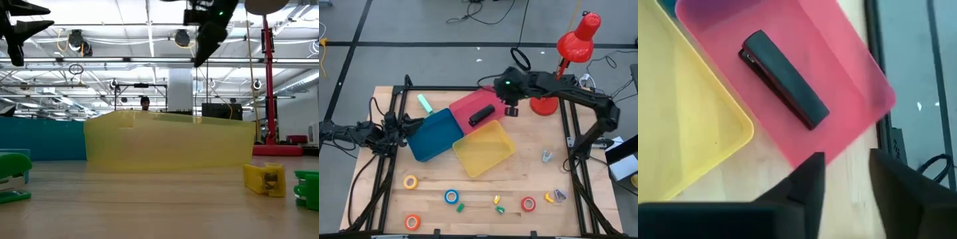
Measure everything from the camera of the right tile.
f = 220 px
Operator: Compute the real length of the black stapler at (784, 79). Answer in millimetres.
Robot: 141 mm
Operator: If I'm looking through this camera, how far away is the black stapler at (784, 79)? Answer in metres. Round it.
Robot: 0.28 m
